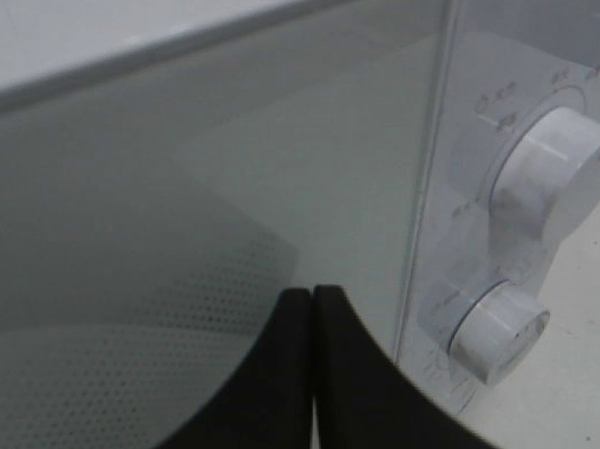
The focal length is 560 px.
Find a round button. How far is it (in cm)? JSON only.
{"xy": [559, 171], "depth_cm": 14.4}
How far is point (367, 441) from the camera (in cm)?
6.7
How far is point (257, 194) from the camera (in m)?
0.11
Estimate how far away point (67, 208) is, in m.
0.08
